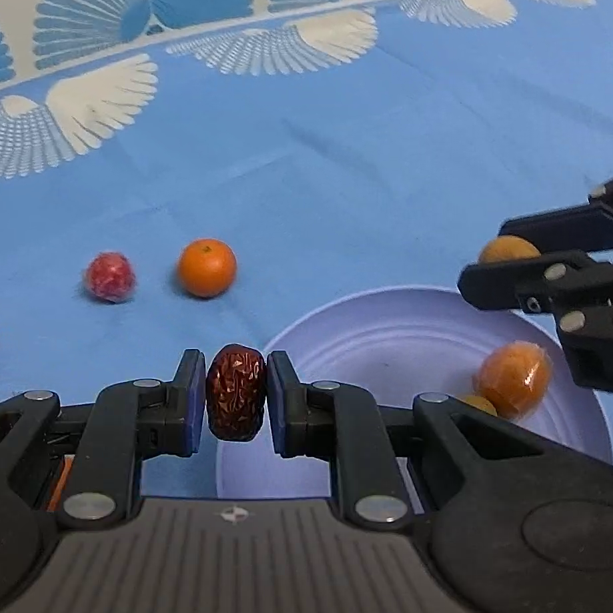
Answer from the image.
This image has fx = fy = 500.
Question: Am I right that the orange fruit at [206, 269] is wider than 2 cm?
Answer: Yes.

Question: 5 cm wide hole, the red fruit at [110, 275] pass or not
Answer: Yes.

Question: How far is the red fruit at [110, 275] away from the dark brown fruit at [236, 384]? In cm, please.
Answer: 19.1 cm.

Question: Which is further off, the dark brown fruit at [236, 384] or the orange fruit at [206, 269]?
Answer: The orange fruit.

